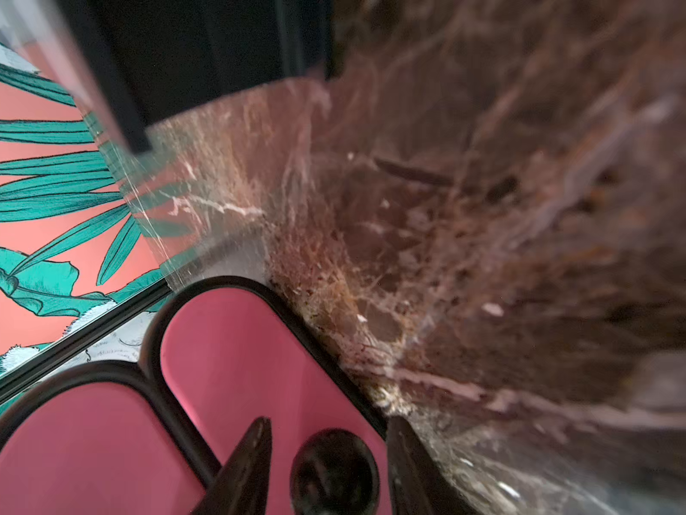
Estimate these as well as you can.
1. Say the depth of the spot at pixel (158,385).
a: 0.053m
b: 0.108m
b
2. Say the depth of the spot at pixel (359,483).
a: 0.407m
b: 0.095m
c: 0.196m
d: 0.046m
b
3. Say the depth of the spot at pixel (59,213).
a: 0.377m
b: 0.193m
a
4. Say the depth of the spot at pixel (235,443).
a: 0.029m
b: 0.055m
c: 0.103m
d: 0.016m
c
5. Say the depth of the spot at pixel (82,284).
a: 0.489m
b: 0.808m
c: 1.334m
d: 0.296m
a
6. Say the depth of the spot at pixel (60,333).
a: 0.531m
b: 0.958m
a
